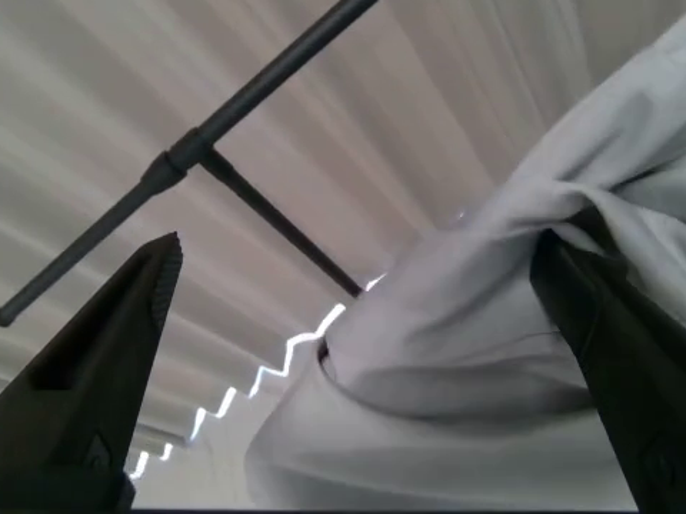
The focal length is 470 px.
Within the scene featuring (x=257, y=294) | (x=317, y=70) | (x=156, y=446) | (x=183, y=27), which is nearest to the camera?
(x=183, y=27)

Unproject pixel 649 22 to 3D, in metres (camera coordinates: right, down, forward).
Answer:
(0.879, -0.676, 1.364)

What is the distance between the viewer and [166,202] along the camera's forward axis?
4.026 feet

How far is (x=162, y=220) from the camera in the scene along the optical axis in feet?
4.153

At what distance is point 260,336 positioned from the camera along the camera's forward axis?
171.6cm

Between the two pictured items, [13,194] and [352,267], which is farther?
[352,267]

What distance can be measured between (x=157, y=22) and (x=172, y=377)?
1.196m

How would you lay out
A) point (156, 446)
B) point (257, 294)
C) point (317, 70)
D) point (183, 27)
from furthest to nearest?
point (156, 446), point (257, 294), point (317, 70), point (183, 27)

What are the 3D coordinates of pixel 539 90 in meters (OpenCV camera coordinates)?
(0.580, -0.493, 1.394)

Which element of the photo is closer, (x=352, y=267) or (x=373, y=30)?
(x=373, y=30)

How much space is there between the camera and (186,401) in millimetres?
1778

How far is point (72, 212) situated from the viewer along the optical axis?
1176 millimetres

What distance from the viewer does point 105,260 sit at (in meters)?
1.255

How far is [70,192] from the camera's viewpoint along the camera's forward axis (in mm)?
1140

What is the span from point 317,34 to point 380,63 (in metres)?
0.771

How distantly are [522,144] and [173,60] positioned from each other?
1061mm

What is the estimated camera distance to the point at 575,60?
135.0cm

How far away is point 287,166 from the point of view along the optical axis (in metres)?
1.304

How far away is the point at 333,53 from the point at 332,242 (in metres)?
0.602

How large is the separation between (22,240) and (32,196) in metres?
0.138

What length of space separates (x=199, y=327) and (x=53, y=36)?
94.7 cm

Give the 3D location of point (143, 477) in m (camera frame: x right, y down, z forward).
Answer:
(-0.831, 0.922, 1.880)
